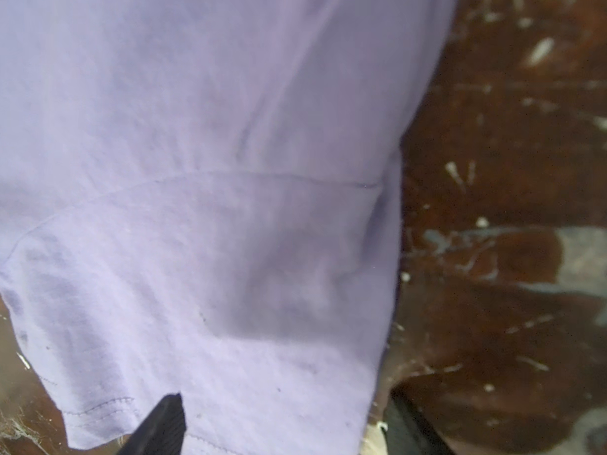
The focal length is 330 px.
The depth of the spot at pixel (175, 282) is 10.4 centimeters.
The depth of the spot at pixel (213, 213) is 8.9 centimeters.
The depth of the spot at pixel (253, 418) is 12.5 centimeters.
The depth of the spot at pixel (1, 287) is 13.6 centimeters.
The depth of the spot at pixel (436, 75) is 6.2 centimeters.
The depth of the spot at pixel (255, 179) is 8.0 centimeters.
